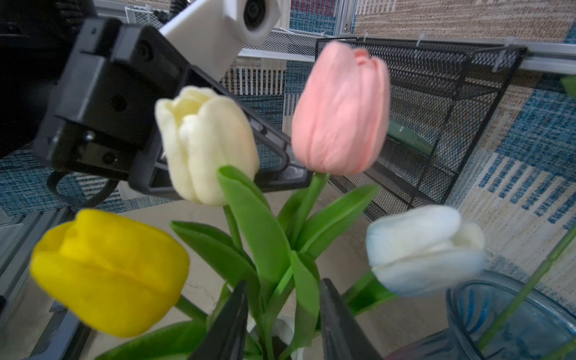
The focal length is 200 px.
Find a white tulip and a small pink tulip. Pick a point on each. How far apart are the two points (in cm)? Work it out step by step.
White tulip: pixel (202, 123), depth ≈ 7.1 cm
Small pink tulip: pixel (343, 108), depth ≈ 7.5 cm
Offset in the image plane ≈ 5.1 cm
Depth offset = 7.5 − 7.1 = 0.4 cm
Straight-line distance = √(offset in the image plane² + depth offset²) = √(5.1² + 0.4²) = 5.1 cm
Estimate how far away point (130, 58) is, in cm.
8.1
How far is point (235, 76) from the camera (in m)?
0.528
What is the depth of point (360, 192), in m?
0.108
